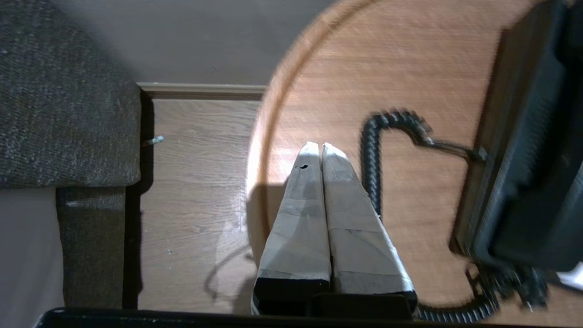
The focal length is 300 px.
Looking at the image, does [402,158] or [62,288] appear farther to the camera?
[62,288]

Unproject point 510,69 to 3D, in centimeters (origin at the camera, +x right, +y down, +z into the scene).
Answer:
(17.6, -7.9, 23.3)

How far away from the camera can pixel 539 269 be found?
7.71 inches

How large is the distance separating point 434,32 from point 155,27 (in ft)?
1.521

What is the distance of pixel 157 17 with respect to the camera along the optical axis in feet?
1.596

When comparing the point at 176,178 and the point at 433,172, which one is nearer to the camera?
the point at 433,172

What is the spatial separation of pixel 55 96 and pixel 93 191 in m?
0.219

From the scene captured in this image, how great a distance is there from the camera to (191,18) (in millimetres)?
500

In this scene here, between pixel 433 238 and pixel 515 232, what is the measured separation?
5.9cm

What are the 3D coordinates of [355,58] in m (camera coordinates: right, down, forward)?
(0.056, -0.095, 0.255)

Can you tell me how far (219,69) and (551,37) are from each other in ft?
2.131

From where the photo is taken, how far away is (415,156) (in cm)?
25.0

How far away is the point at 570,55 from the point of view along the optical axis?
204 millimetres

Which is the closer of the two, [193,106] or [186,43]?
[186,43]

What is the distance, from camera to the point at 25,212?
0.388 metres

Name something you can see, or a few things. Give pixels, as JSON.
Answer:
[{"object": "cord", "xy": [371, 155]}]

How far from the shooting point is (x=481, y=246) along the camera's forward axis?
0.214m

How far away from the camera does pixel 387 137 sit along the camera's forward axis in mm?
249
